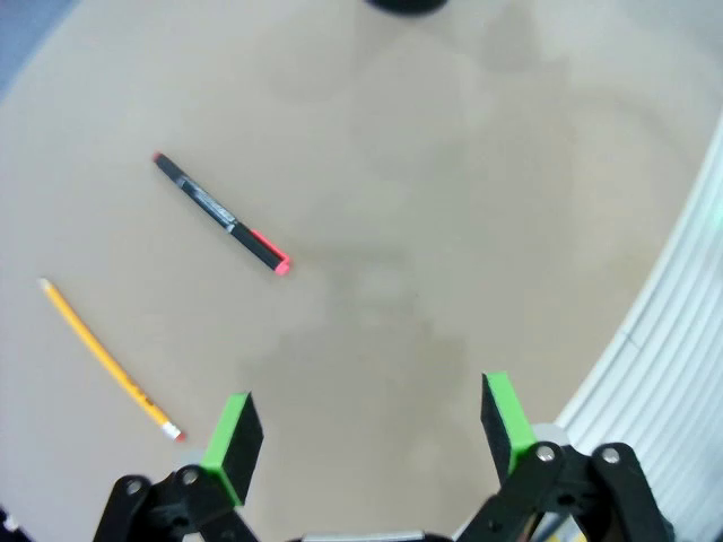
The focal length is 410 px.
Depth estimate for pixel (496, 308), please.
28.5 cm.
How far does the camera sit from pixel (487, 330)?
28.5 cm.
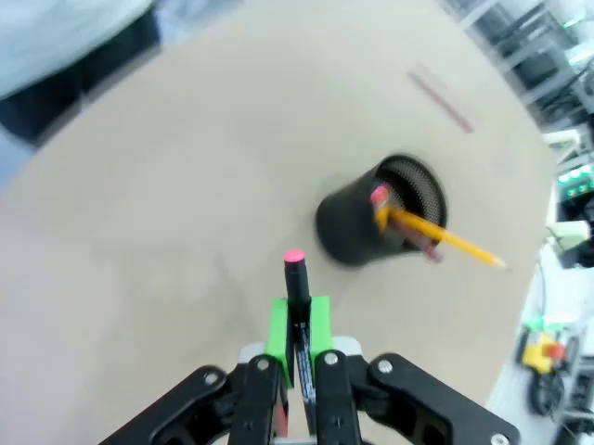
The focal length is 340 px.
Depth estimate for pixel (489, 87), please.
53.2 cm.
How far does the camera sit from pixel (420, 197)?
29.2 cm.
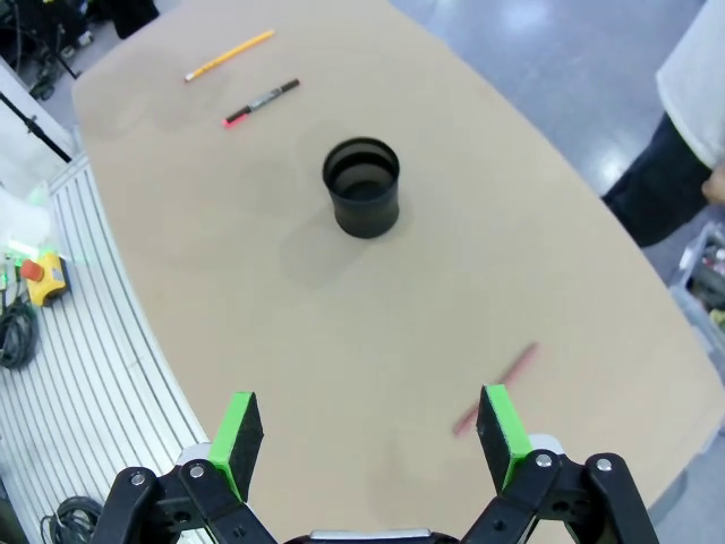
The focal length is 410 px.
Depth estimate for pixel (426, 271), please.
49.1 cm.
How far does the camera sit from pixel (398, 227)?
51.0 cm.
